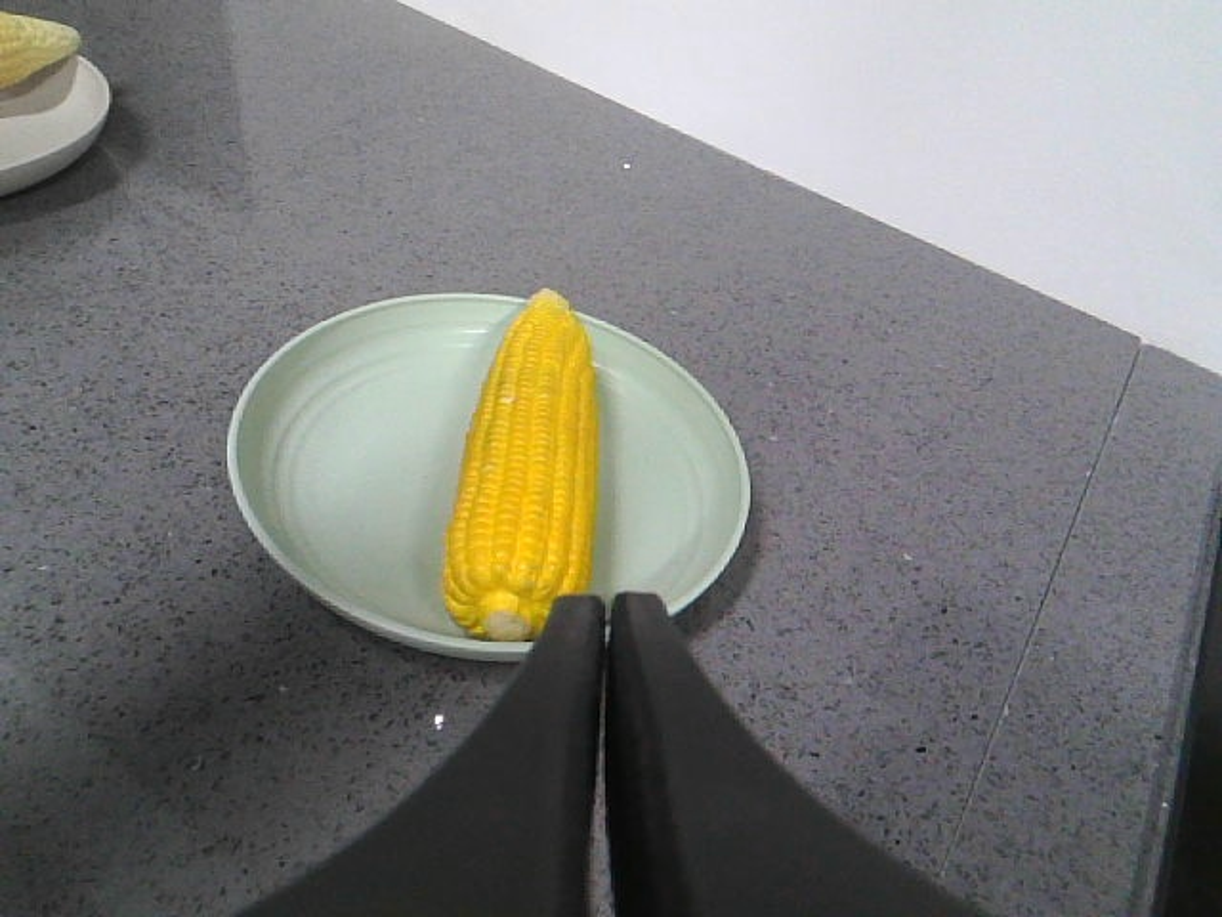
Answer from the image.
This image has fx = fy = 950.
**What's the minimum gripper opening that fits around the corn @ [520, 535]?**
Approximately 47 mm.

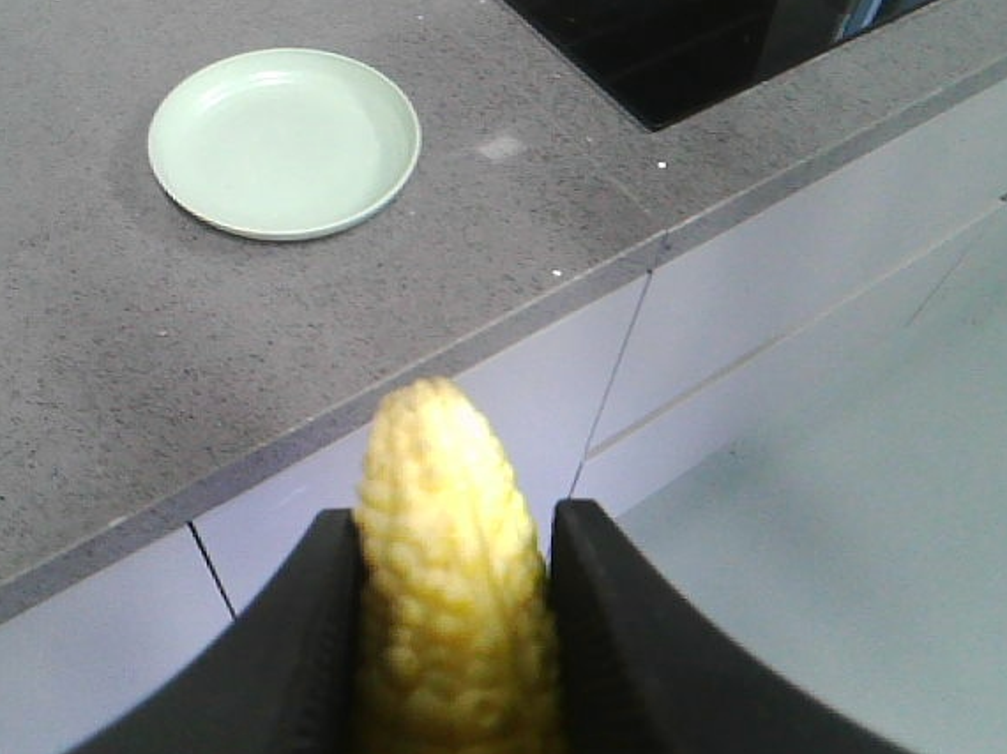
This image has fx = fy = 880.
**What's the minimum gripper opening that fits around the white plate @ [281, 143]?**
Approximately 191 mm.

